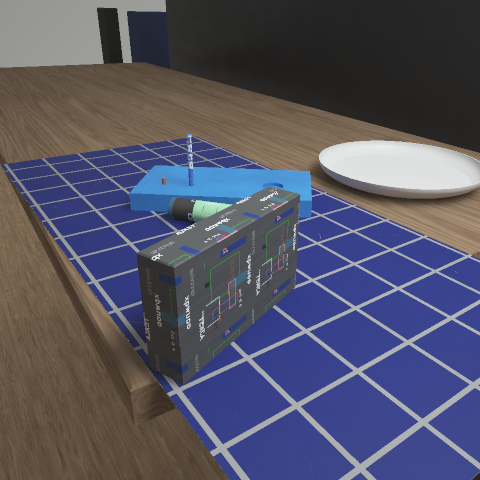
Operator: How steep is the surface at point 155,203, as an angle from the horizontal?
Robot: roughly 90 deg
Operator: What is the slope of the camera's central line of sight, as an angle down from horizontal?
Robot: roughly 26 deg
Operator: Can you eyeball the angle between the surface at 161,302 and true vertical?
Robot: roughly 0 deg
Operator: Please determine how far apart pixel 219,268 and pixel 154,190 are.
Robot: roughly 23.7cm
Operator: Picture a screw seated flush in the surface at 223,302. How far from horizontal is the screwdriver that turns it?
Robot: roughly 0 deg
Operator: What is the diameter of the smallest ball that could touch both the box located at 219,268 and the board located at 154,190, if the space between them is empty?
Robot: roughly 11.7cm
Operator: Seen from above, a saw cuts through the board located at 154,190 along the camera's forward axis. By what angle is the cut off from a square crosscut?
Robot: roughly 6 deg
